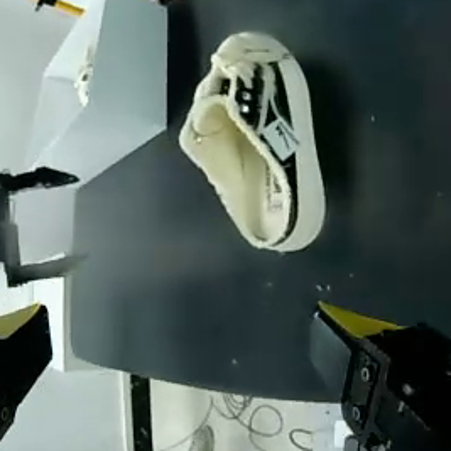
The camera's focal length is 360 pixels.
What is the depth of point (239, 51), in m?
0.354
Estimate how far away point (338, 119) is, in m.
0.322
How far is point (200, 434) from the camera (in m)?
1.311
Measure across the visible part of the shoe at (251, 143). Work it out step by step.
Physical size ≈ 12.6 cm
Edge pixels: (186, 154), (312, 134)
Apparent size = sqrt((312 - 186)^2 + (154 - 134)^2) = 128 px
